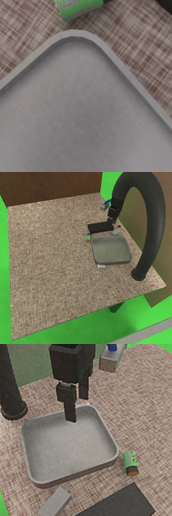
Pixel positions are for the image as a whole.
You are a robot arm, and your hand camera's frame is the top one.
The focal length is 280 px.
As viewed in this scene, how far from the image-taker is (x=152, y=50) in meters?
0.309

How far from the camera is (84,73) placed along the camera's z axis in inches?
12.07

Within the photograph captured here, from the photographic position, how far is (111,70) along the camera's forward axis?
306 millimetres

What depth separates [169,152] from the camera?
30.7cm

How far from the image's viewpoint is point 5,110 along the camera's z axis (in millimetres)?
307

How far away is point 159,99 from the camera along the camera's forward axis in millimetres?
310

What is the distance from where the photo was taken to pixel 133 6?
1.013ft

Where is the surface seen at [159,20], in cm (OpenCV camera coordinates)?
(8.1, -7.2, 30.9)

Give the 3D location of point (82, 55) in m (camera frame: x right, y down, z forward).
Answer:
(-0.004, -0.033, 0.306)

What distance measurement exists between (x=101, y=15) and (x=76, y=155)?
0.506 ft

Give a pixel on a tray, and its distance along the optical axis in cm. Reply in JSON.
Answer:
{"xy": [71, 140], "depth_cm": 30.7}

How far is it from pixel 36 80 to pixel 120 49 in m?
0.097

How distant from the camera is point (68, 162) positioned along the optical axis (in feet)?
1.009
